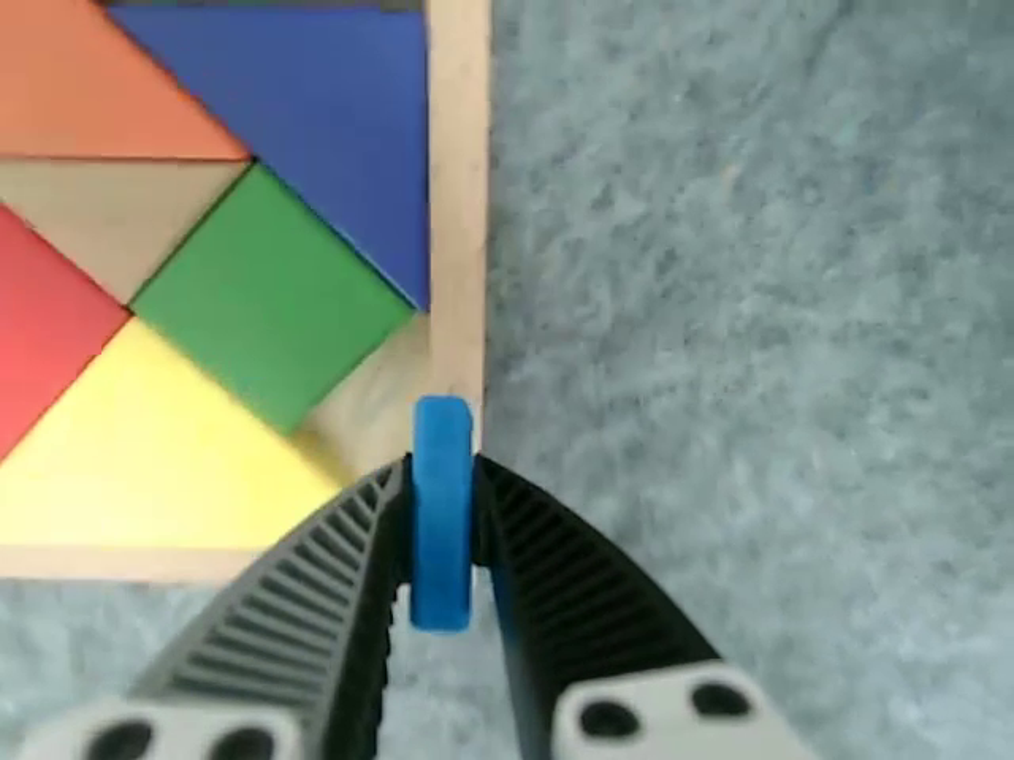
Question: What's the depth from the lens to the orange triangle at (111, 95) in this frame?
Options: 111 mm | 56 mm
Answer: 111 mm

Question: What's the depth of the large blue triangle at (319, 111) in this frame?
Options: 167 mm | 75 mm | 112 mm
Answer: 112 mm

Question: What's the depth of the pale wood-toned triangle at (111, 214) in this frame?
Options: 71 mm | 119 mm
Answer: 119 mm

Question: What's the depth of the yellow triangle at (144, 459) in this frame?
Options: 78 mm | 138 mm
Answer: 138 mm

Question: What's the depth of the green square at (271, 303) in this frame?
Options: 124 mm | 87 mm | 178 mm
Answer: 124 mm

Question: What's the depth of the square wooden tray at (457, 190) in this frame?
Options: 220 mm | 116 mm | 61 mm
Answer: 116 mm

